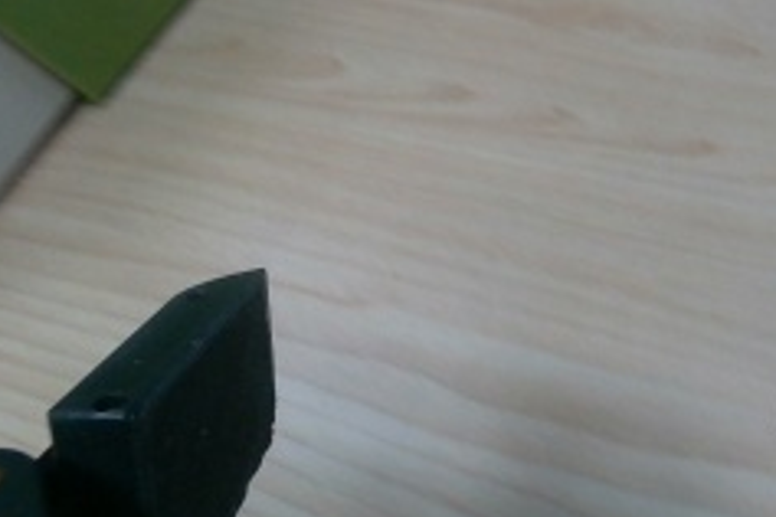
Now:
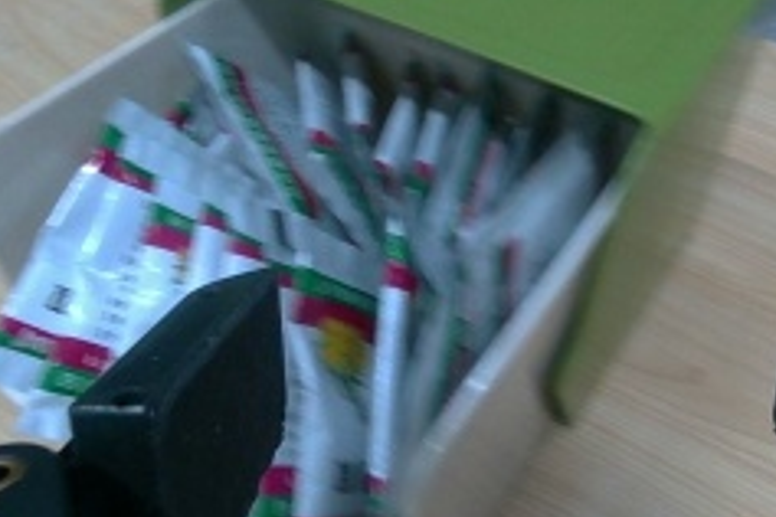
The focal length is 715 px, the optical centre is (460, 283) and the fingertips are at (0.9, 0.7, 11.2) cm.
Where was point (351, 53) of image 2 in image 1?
out of view
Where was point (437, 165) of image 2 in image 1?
out of view
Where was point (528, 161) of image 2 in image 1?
out of view
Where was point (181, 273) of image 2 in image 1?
out of view
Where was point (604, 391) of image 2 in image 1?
[142, 72]
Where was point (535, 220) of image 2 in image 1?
out of view
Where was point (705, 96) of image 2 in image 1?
out of view
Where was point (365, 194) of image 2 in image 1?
out of view
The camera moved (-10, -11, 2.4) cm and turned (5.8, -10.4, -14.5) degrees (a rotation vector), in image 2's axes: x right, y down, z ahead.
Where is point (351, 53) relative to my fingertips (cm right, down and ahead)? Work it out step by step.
In image 1: out of view, so can't triangulate
Estimated depth ≈ 23.5 cm
Right of the camera = (x - centre x) × depth / focal length = (351 - 460) × 23.5 / 715 = -3.6 cm
Down from the camera = (y - centre y) × depth / focal length = (53 - 283) × 23.5 / 715 = -7.6 cm
From the fingertips = (right, down, depth) - fingertips = (-3.6, -7.6, 23.5) - (0.9, 0.7, 11.2) = (-4.5, -8.3, 12.3) cm
Would closing now pinch that exact spot? no
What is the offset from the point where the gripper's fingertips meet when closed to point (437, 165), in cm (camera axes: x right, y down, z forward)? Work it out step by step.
In image 1: out of view, so can't triangulate
Estimated depth ≈ 19.1 cm
Right of the camera = (x - centre x) × depth / focal length = (437 - 460) × 19.1 / 715 = -0.6 cm
Down from the camera = (y - centre y) × depth / focal length = (165 - 283) × 19.1 / 715 = -3.2 cm
From the fingertips = (right, down, depth) - fingertips = (-0.6, -3.2, 19.1) - (0.9, 0.7, 11.2) = (-1.5, -3.9, 7.9) cm
Would closing now pinch that exact spot? no
